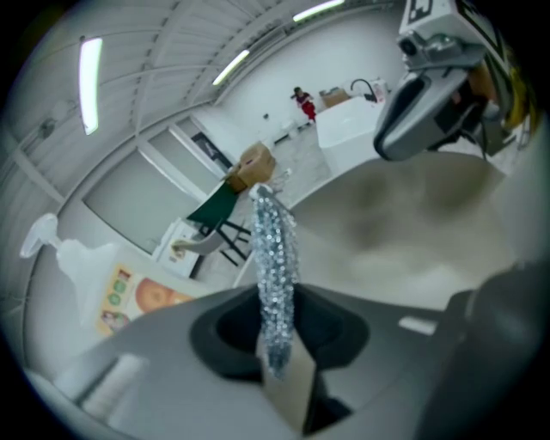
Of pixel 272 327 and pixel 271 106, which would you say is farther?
pixel 271 106

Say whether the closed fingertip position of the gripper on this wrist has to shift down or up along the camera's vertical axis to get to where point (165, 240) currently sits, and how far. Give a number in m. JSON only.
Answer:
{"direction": "down", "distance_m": 0.253}

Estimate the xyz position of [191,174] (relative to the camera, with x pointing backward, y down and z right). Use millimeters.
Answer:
(-2699, -1132, -2046)

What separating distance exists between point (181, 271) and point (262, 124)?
4669mm

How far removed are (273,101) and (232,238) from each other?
433.3 centimetres

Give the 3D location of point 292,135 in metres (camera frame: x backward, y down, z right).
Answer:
(-3.636, -2.708, 0.528)

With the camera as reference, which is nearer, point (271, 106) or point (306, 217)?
point (306, 217)

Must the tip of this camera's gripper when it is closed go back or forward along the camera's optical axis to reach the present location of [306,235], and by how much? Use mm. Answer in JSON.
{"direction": "forward", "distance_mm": 48}

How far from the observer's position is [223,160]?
3613mm

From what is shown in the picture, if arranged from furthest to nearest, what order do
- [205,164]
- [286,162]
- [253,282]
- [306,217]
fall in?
1. [205,164]
2. [286,162]
3. [306,217]
4. [253,282]

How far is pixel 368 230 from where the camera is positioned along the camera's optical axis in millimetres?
140

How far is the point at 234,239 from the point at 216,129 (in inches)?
158.83

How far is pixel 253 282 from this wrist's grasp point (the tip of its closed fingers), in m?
0.039

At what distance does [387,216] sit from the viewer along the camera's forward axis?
0.413 feet

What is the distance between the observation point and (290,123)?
135.85 inches

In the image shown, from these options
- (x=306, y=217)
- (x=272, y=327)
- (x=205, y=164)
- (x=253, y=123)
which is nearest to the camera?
(x=272, y=327)

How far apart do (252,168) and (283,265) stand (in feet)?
8.519

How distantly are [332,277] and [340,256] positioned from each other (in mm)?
29

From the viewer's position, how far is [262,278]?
0.260 ft

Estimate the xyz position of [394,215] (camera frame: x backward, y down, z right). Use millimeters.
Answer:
(-121, -6, 139)

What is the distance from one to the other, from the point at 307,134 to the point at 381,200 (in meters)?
3.853

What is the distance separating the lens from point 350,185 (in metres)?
0.130

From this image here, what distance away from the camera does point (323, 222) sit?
0.504 ft

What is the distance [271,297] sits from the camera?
7.6 centimetres

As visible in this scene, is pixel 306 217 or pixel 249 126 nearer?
pixel 306 217

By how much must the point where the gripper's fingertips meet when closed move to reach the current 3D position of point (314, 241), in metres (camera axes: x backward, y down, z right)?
(-0.050, -0.027, 0.041)

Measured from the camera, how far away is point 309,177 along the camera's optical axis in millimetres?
1759
